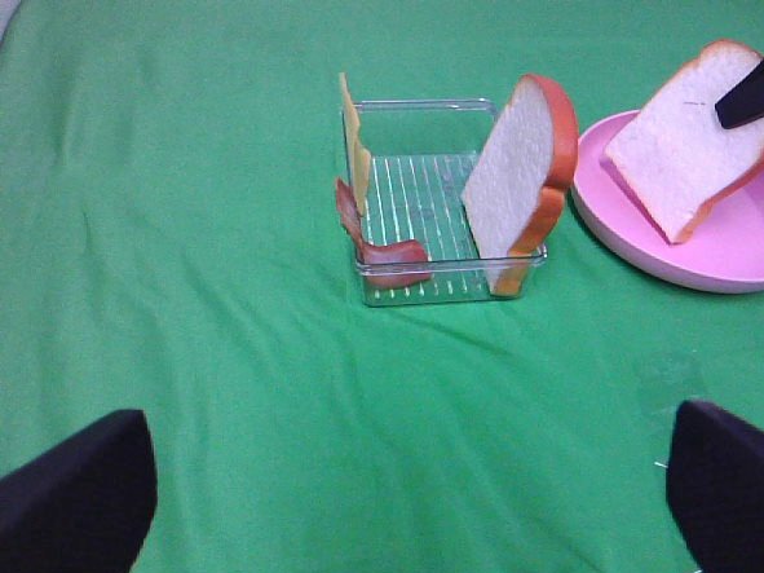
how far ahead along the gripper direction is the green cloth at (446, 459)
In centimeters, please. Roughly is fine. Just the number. 22
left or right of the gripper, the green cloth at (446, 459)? right
